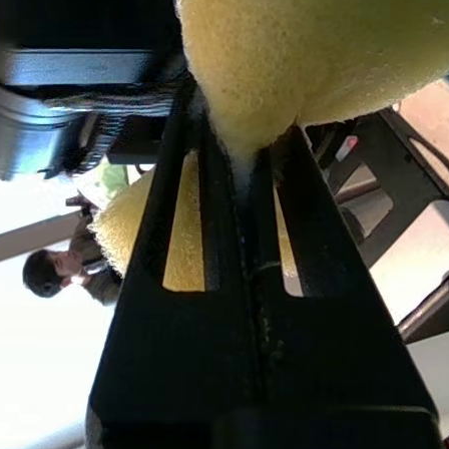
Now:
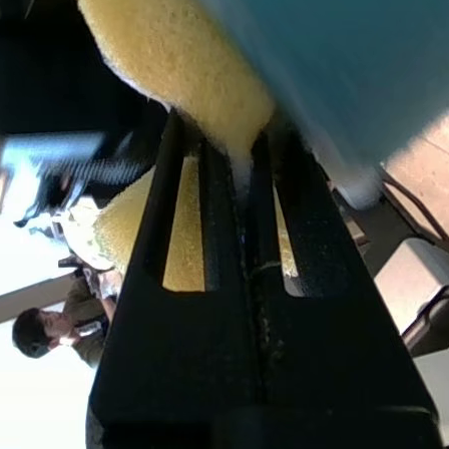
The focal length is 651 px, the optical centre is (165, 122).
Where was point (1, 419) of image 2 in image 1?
[11, 349]
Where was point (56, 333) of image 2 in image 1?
[67, 272]
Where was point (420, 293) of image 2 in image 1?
[446, 258]
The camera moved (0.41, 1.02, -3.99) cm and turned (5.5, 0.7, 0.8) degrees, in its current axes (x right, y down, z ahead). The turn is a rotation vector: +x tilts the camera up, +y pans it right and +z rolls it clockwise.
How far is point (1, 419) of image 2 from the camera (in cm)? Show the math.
In image 1: (11, 349)
Lens distortion: small
Corrected for the turn = (11, 349) rotated by (-5.5, -0.7, -0.8) degrees = (0, 425)
Shift in y = 425 - 419 = 6 px, too small to triangulate
Depth ≈ 380.0 cm
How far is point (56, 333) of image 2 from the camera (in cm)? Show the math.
In image 1: (67, 272)
Lens distortion: small
Corrected for the turn = (67, 272) rotated by (-5.5, -0.7, -0.8) degrees = (59, 341)
Shift in y = 341 - 333 = 8 px, too small to triangulate
Depth ≈ 310.8 cm
